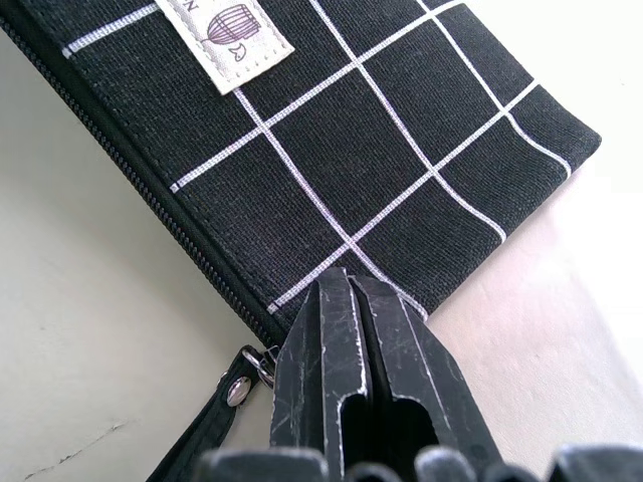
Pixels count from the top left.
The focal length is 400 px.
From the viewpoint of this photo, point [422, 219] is 4.7 inches away.
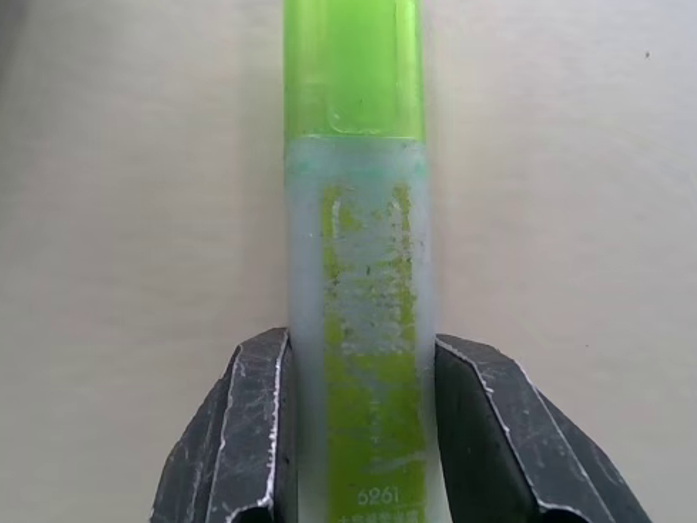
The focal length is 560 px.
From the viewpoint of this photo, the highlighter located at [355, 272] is 3.6 inches away.
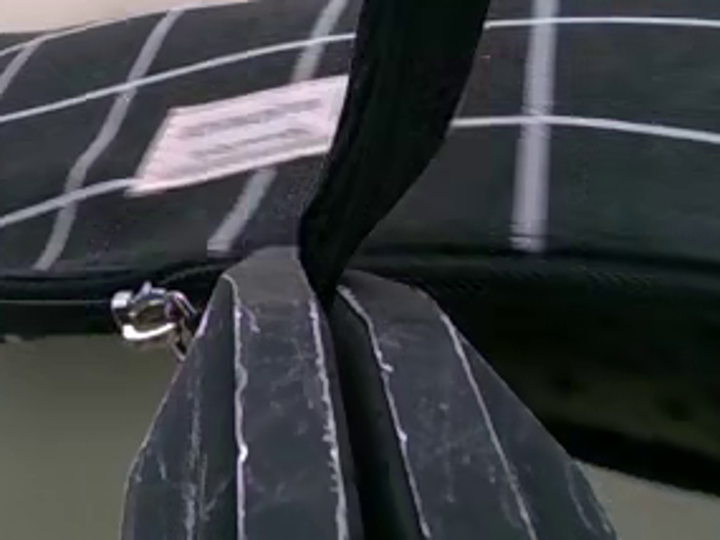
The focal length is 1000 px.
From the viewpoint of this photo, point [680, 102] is 6.0 inches away.
